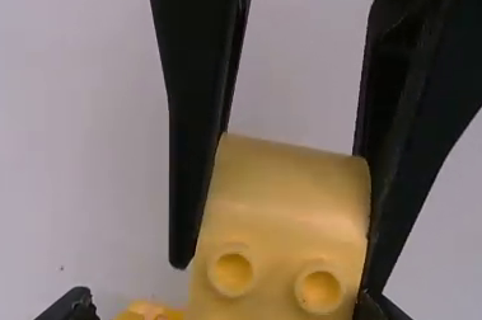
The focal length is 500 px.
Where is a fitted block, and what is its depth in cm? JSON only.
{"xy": [277, 264], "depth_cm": 9.2}
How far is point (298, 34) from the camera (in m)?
0.33
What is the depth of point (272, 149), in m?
0.10
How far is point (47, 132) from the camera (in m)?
0.27
